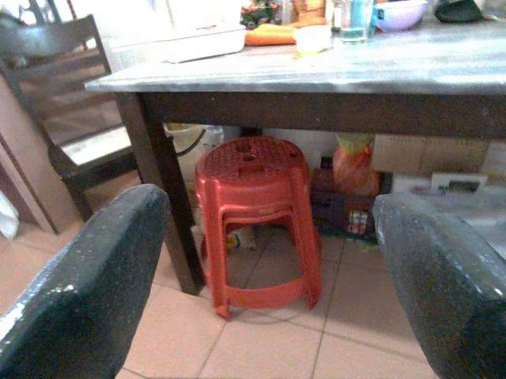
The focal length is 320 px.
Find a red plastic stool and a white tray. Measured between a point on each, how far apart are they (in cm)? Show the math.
Red plastic stool: at (258, 213), depth ≈ 76.4 cm
White tray: at (202, 41), depth ≈ 75.7 cm
Gap in the image plane ≈ 42.9 cm
Depth gap = 76.4 - 75.7 = 0.7 cm
Straight-line distance = √(gap in the image plane² + depth gap²) = √(42.9² + 0.7²) = 42.9 cm
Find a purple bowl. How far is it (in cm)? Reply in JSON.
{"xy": [404, 12], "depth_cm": 79.6}
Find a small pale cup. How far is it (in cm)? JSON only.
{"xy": [313, 37], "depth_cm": 67.6}
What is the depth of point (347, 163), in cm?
108.6
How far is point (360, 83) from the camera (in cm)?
45.6
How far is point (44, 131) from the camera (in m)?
1.192
